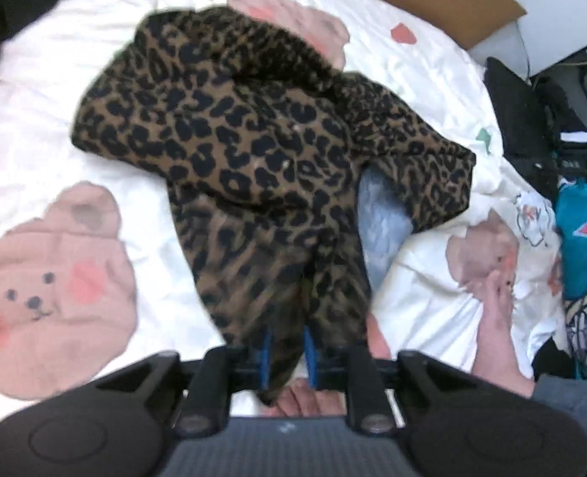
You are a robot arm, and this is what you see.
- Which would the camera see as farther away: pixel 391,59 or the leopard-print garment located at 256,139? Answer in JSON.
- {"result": "pixel 391,59"}
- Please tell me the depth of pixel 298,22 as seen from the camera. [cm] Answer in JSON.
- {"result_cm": 34.3}
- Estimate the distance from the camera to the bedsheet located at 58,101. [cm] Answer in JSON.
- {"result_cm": 19.7}
